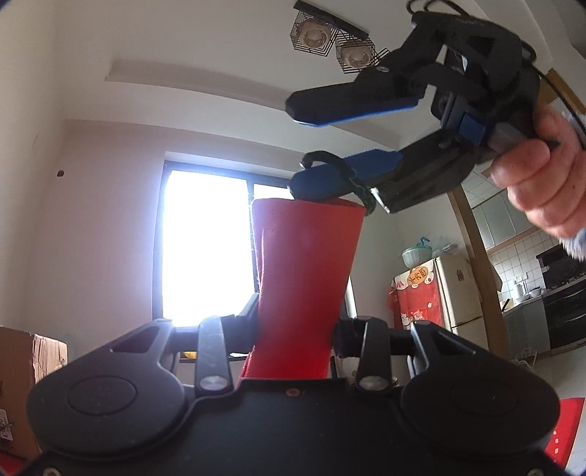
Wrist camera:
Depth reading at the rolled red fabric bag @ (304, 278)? 0.11 metres
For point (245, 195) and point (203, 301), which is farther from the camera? point (245, 195)
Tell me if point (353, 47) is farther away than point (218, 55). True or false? false
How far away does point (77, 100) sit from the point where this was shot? 1.35 metres
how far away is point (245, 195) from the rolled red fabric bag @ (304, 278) 2.20 metres
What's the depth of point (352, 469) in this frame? 0.04 metres
